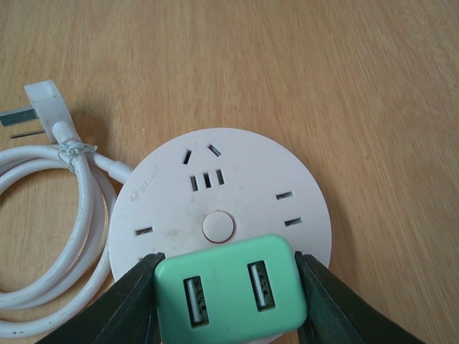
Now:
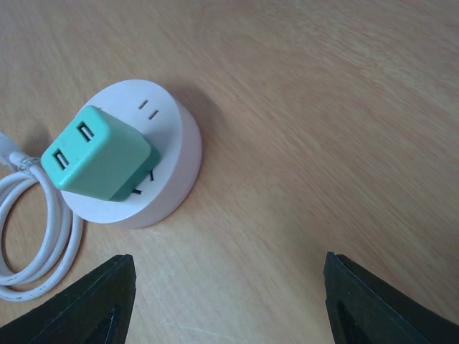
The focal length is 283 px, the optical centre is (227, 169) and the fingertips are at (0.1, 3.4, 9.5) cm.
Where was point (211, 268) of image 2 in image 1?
out of view
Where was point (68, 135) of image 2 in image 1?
[226, 266]
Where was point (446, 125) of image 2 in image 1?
out of view
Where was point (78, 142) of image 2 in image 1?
[242, 296]
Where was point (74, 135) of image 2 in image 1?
[239, 279]
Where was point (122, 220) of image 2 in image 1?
out of view
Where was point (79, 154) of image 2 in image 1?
[234, 321]
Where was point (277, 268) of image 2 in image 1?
out of view
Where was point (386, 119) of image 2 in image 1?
out of view
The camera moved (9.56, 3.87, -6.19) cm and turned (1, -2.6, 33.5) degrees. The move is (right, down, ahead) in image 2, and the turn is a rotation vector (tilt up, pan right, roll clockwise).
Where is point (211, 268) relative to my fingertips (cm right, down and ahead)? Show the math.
Match in image 1: out of view, so can't triangulate
Depth ≈ 17.1 cm
Right of the camera = (x − centre x) × depth ÷ focal length = (211 − 227) × 17.1 ÷ 283 = -1.0 cm
Down from the camera = (y − centre y) × depth ÷ focal length = (268 − 169) × 17.1 ÷ 283 = 6.0 cm
From the fingertips = (right, down, depth) − fingertips = (-1.0, 6.0, 17.1) − (0.1, 3.4, 9.5) = (-1.1, 2.6, 7.6) cm
Would the fingertips close on that exact spot? no
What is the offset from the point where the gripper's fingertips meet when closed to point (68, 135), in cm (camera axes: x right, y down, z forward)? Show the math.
Match in image 1: (226, 266)
Lens distortion: small
With the camera's turn undone = (226, 266) rotated by (-1, 2.6, -33.5) degrees = (294, 252)
Disparity in x = 294 − 68 = 226 px
Pixels from centre = 294 − 227 = 67 px
Depth = (focal length × move right − pixels from centre × move ahead) ÷ disparity = (283 × 9.56 − 67 × (-6.19)) ÷ 226 = (2705.48 − (-414.73)) ÷ 226 = 3120.21 ÷ 226 = 13.8 cm
Right of the camera = (x − centre x) × depth ÷ focal length = (68 − 227) × 13.8 ÷ 283 = -7.8 cm
Down from the camera = (y − centre y) × depth ÷ focal length = (135 − 169) × 13.8 ÷ 283 = -1.7 cm
From the fingertips = (right, down, depth) − fingertips = (-7.8, -1.7, 13.8) − (0.1, 3.4, 9.5) = (-7.9, -5.1, 4.3) cm
Would the fingertips close on that exact spot? no
